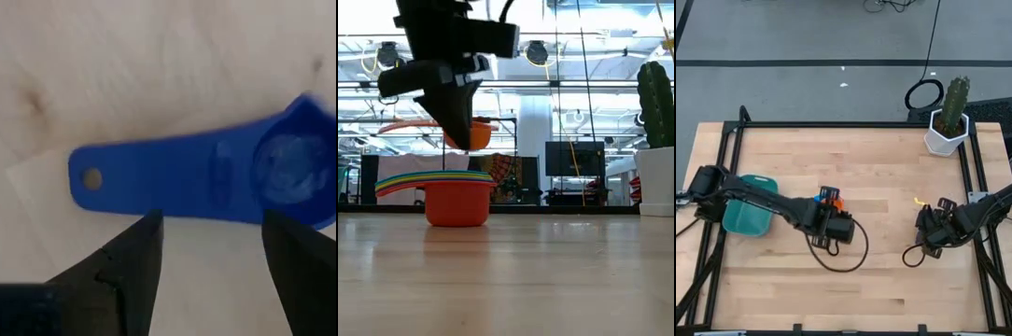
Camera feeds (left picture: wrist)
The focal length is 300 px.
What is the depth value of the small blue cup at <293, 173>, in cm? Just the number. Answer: 13.1
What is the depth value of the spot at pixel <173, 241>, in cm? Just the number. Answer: 14.7
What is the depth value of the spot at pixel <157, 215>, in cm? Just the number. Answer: 9.9
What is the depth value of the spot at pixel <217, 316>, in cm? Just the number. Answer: 15.6
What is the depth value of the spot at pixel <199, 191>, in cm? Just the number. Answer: 12.1
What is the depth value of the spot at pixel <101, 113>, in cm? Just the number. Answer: 13.5
